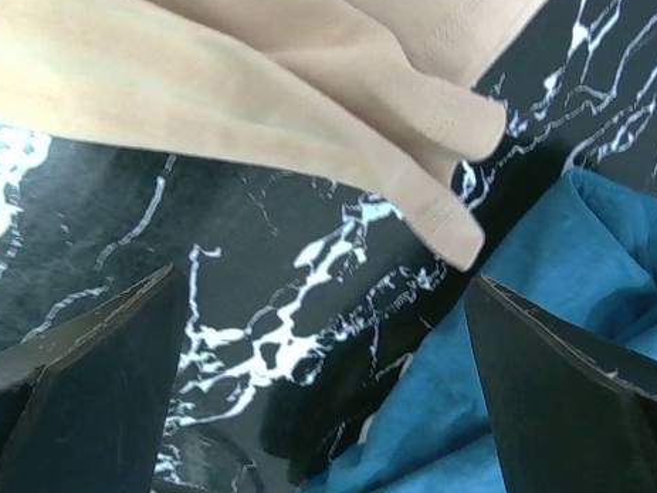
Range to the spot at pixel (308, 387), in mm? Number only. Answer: 275
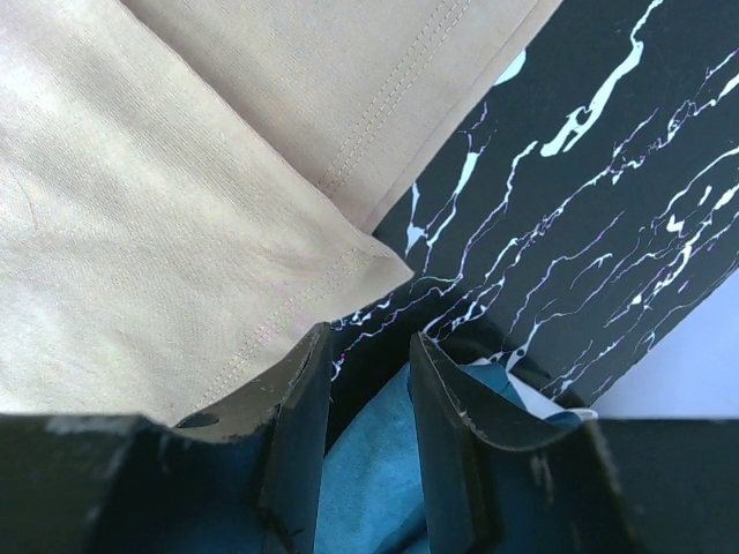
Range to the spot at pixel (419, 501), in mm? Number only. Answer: 203
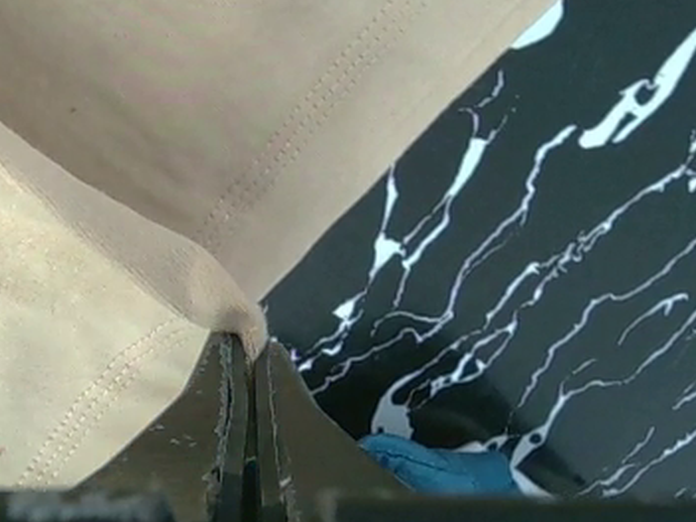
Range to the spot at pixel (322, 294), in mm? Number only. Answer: 211
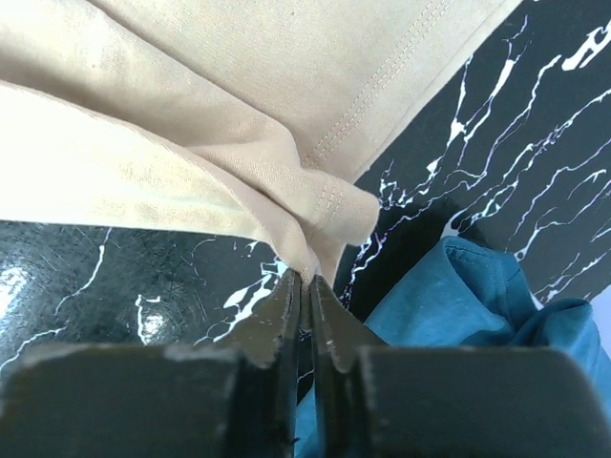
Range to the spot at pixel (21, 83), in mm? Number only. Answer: 117
